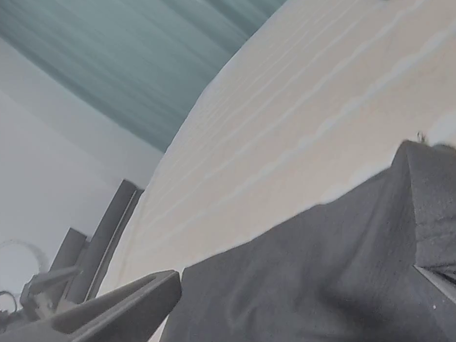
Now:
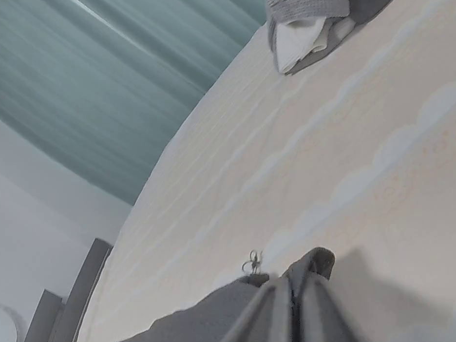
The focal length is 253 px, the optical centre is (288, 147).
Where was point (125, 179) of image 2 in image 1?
[156, 124]
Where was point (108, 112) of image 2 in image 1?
[145, 55]
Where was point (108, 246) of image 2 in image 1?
[136, 187]
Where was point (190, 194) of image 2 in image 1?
[268, 114]
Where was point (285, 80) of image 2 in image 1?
[389, 2]
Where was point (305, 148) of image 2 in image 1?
[453, 46]
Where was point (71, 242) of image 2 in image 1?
[100, 183]
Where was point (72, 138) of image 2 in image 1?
[106, 80]
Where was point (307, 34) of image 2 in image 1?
out of view
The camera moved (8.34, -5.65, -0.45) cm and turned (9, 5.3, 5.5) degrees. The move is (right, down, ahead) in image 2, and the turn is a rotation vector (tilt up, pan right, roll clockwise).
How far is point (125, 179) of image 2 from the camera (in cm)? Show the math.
Same point in image 1: (156, 124)
Lens distortion: too large to triangulate
Estimated depth ~ 210.4 cm
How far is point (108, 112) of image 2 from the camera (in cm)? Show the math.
Same point in image 1: (145, 55)
Lens distortion: too large to triangulate
Estimated depth ~ 169.0 cm
